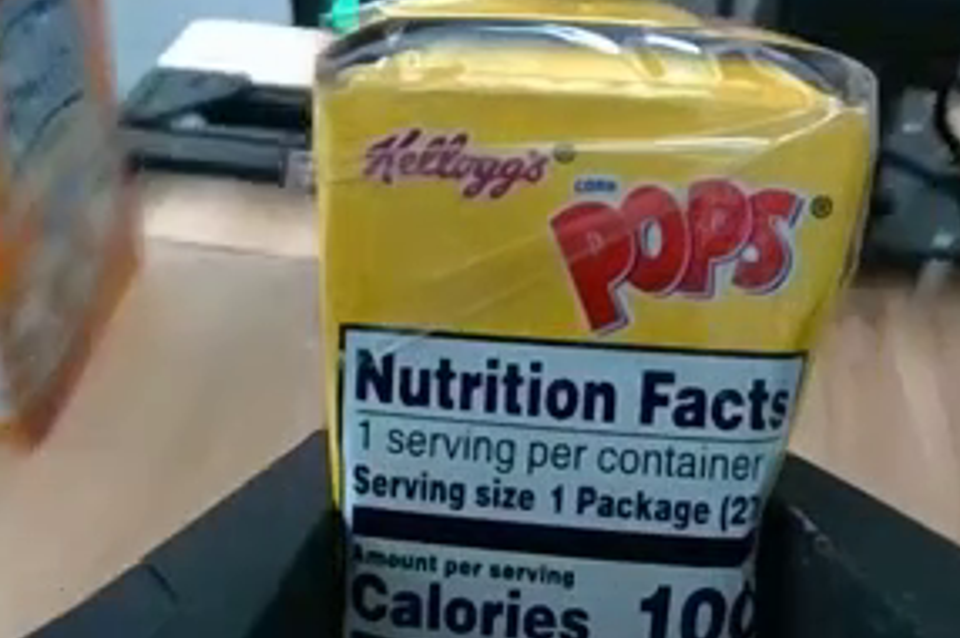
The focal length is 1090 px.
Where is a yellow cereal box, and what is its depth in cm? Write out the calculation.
Location: (592, 152)
Opposite edges: (330, 431), (787, 431)
Span in pixels = 787 − 330 = 457 px
True span ≈ 3.5 cm
Distance from the camera = focal length × true span / span in pixels = 1090 × 3.5 / 457 = 8.3 cm
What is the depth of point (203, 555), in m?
0.076
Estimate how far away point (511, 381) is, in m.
0.082
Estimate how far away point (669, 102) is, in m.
0.078
